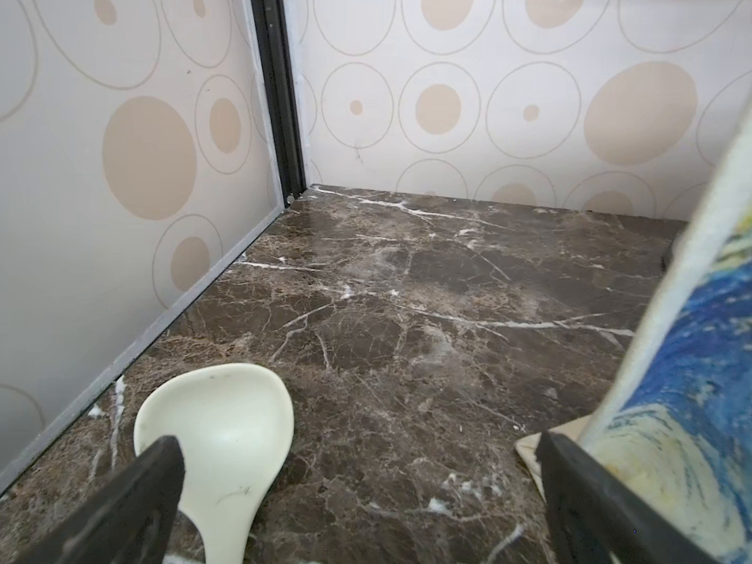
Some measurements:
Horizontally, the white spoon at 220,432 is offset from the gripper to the left.
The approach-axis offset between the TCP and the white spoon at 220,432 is 7 cm.
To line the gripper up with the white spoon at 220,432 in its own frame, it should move 8 cm to the left and 8 cm down.
